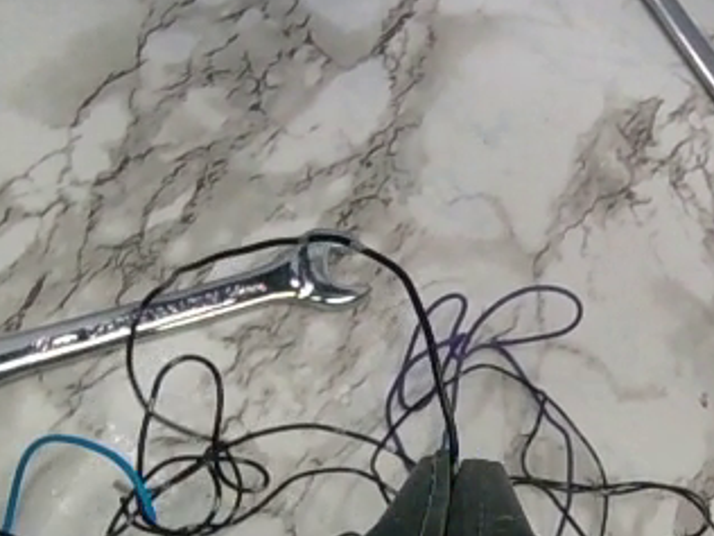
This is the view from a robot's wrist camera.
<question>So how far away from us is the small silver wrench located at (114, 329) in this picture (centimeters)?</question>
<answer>27.8 centimeters</answer>
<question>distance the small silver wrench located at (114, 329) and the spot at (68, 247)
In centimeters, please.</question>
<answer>3.1 centimeters</answer>
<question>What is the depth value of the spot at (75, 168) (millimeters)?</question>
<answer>302 millimeters</answer>
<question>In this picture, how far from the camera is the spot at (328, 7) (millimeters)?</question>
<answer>372 millimeters</answer>
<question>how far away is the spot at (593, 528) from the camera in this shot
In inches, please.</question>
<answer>12.0 inches</answer>
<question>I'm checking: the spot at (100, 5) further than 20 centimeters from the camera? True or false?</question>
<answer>true</answer>
